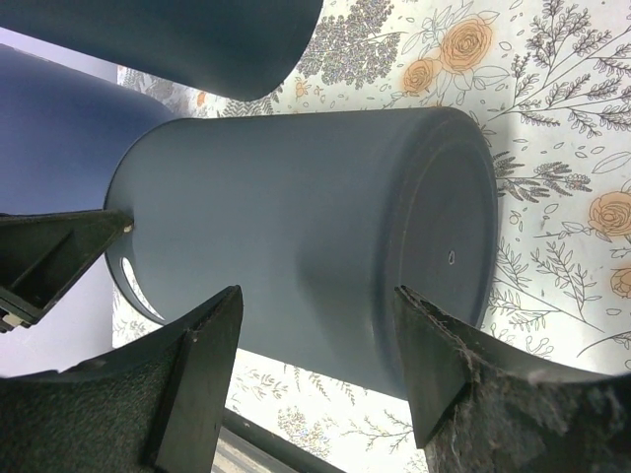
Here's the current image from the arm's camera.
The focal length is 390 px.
**Which one is more in the foreground, the surface at <184, 70> or the surface at <601, 272>?**
The surface at <601, 272>

**I'm trying to tell which is farther from the camera, the surface at <447, 137> or the surface at <334, 392>.**
The surface at <334, 392>

**How far apart are the surface at <368, 124> and the surface at <381, 450> in real space, point to point?**
0.285 m

**Report the depth value at the surface at <381, 450>.**
0.335 m

